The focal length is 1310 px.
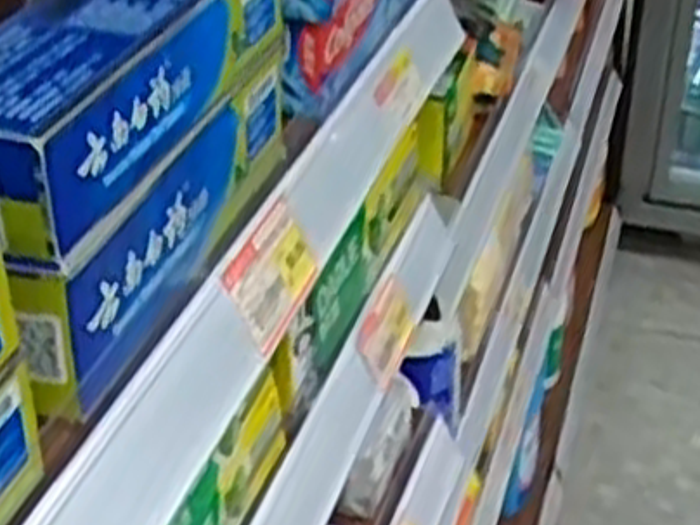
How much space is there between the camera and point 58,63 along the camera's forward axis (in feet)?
1.35

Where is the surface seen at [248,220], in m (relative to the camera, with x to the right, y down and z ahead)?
(-0.040, -0.016, 0.517)

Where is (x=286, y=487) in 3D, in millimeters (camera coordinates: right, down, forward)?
(-30, 107, 629)

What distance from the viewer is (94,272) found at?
1.339ft

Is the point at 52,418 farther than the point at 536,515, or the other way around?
the point at 536,515

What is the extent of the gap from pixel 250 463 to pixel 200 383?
13.1 cm

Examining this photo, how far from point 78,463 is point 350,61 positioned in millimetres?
300

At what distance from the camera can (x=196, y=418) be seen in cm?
47.1

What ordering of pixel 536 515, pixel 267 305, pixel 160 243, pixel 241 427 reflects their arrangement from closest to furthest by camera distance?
pixel 160 243 < pixel 267 305 < pixel 241 427 < pixel 536 515

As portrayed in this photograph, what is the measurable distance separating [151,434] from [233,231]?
9.9 centimetres

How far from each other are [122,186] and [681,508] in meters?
2.27

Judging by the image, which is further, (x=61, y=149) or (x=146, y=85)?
(x=146, y=85)

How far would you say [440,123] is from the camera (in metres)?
1.01

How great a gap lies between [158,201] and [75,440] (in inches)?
3.42

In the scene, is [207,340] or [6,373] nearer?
[6,373]

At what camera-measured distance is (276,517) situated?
2.010 ft

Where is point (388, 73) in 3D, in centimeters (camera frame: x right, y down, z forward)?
(2.1, -10.1, 69.6)

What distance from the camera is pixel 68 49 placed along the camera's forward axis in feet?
1.38

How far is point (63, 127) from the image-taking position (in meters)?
0.38

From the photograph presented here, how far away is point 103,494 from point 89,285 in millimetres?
67

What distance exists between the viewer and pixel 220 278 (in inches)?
19.56

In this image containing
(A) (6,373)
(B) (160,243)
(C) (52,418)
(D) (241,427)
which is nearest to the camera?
(A) (6,373)

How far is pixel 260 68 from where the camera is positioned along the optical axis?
0.52m
